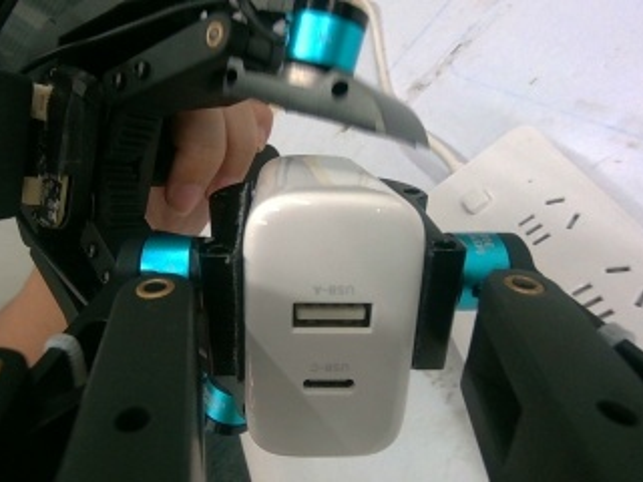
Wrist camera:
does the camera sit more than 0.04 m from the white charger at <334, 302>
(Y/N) Y.
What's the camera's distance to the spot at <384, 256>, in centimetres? 8.3
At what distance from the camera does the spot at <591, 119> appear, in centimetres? 24.8
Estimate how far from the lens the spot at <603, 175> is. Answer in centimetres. 23.0
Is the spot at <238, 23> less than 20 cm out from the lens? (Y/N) Y.
